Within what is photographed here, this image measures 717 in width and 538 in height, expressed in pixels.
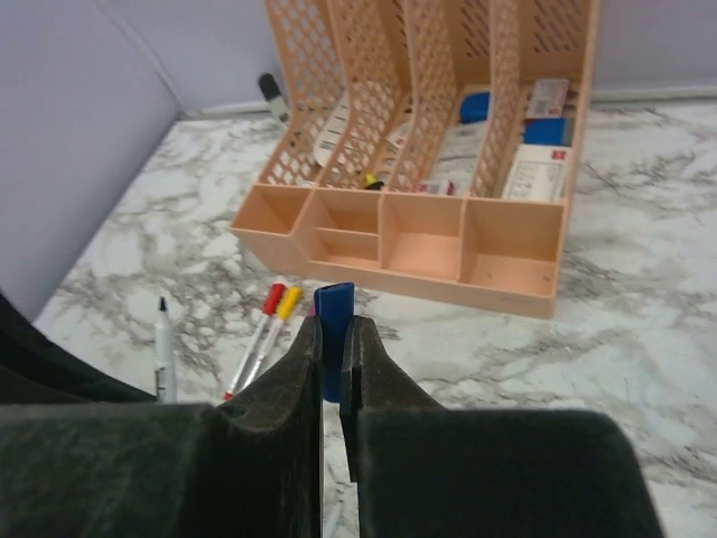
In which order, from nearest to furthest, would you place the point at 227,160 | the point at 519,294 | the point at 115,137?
1. the point at 519,294
2. the point at 227,160
3. the point at 115,137

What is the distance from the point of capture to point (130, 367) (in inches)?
20.89

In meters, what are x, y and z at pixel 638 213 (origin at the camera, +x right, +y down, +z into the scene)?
(0.269, -0.056, 0.424)

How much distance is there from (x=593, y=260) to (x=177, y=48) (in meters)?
0.705

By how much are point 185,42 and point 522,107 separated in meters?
0.538

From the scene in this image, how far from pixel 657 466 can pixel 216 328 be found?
1.446 feet

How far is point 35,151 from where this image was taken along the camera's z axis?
2.097ft

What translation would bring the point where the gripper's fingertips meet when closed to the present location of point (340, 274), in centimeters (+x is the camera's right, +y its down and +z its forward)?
(-1.5, -1.5, 32.4)

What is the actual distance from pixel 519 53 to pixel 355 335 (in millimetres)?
503

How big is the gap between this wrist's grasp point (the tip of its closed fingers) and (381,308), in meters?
0.314

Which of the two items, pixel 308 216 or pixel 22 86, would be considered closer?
pixel 308 216

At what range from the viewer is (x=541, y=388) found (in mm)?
370

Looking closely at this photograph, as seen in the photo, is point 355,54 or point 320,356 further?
point 355,54

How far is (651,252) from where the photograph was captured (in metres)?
0.400

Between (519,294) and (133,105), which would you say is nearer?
(519,294)

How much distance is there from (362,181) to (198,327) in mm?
266

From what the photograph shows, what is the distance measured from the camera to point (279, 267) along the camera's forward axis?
518mm

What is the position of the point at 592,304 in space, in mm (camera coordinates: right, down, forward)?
(208, 30, 393)

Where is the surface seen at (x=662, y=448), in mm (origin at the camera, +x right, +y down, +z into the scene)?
(222, 131, 320)

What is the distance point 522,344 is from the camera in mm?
394

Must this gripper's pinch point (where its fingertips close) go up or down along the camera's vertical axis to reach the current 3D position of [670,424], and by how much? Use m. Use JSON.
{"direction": "down", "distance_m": 0.097}

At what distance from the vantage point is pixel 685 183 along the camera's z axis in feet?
1.395

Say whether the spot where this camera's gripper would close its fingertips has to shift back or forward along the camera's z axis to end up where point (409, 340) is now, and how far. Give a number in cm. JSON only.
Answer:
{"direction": "forward", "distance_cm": 28.3}

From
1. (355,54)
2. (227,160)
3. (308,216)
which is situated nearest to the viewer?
(308,216)

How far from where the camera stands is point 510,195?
0.434 metres

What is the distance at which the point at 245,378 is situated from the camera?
0.470 metres

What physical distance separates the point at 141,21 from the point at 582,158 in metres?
0.693
